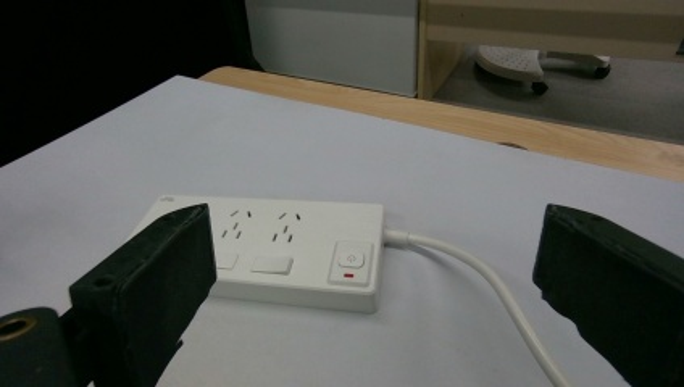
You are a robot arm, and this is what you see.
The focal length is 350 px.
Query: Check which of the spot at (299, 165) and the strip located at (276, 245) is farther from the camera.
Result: The spot at (299, 165).
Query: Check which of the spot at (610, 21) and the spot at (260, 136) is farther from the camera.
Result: The spot at (610, 21).
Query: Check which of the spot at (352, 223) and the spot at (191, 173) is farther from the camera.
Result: The spot at (191, 173).
